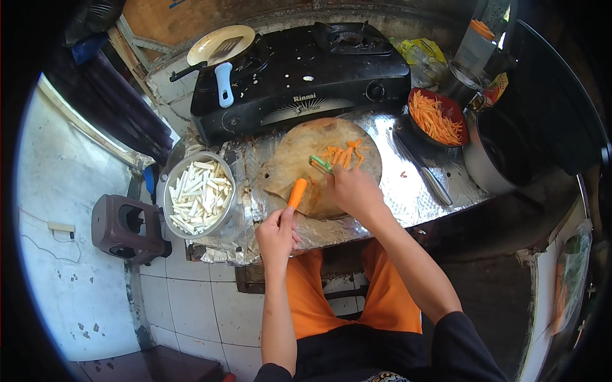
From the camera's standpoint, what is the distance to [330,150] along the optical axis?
16.80 inches

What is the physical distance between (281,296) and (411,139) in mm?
471

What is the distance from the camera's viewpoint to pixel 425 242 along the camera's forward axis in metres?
0.70

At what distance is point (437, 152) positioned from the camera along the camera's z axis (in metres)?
0.44

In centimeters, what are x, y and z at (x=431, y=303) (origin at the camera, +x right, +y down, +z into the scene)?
(18.3, 17.7, 23.3)

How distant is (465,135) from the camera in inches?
15.24

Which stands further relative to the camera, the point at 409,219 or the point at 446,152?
the point at 446,152

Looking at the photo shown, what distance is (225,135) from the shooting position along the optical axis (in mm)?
434

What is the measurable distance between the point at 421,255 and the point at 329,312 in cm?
29.0

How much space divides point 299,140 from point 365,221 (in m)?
0.25

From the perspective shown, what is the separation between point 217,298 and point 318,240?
962 millimetres

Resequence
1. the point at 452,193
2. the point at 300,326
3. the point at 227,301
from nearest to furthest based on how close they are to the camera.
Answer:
the point at 300,326 → the point at 452,193 → the point at 227,301

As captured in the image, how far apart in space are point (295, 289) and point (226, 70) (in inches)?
20.60

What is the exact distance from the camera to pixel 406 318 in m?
0.34

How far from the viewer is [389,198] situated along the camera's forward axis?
0.41 meters

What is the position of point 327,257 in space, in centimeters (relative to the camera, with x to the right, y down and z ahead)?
(5.5, 32.3, 92.8)

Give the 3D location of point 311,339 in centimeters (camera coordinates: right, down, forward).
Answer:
(-1.2, 34.3, 35.8)

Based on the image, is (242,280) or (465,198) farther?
(242,280)

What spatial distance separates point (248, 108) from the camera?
1.310 ft

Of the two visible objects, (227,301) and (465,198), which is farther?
(227,301)

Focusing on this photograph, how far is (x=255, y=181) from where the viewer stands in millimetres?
440

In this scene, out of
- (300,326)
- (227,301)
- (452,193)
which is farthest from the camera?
(227,301)

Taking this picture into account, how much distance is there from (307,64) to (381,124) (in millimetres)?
242
